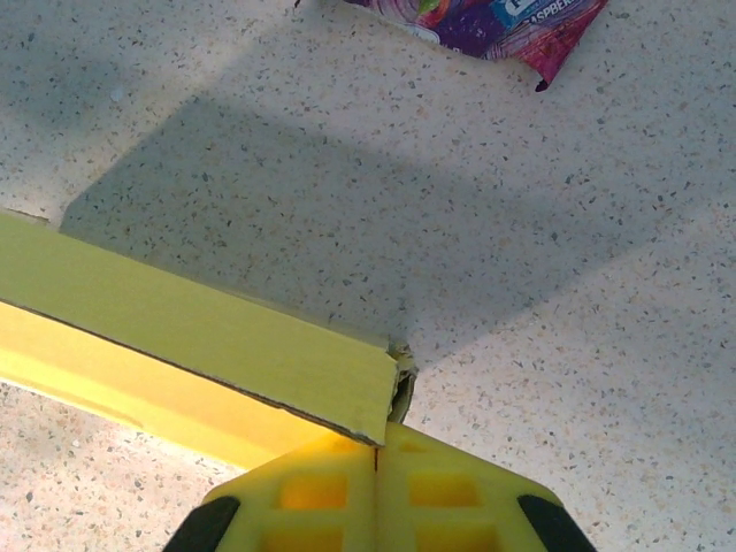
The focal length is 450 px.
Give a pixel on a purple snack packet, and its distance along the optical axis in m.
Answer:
(483, 17), 0.222 m

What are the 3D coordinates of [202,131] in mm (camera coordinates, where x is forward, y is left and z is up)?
(248, 92, 83)

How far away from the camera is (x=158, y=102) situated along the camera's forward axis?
25.1cm

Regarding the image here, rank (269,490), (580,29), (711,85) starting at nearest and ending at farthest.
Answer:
1. (269,490)
2. (580,29)
3. (711,85)

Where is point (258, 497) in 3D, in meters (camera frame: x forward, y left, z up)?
(0.064, 0.016, -0.031)

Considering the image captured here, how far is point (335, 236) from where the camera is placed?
0.239m

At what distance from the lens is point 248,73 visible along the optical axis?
0.250 metres

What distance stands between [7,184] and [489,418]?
293 millimetres

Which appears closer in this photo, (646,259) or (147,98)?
(646,259)

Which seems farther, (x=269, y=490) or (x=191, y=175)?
(x=191, y=175)

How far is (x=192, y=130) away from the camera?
0.249 metres

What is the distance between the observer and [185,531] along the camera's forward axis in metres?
0.056

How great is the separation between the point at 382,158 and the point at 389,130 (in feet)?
0.052

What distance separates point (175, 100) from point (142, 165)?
0.041 m

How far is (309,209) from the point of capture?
0.241 m

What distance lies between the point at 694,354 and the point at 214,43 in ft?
1.004

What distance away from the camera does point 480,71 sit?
244mm

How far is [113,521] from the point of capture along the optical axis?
9.09 inches
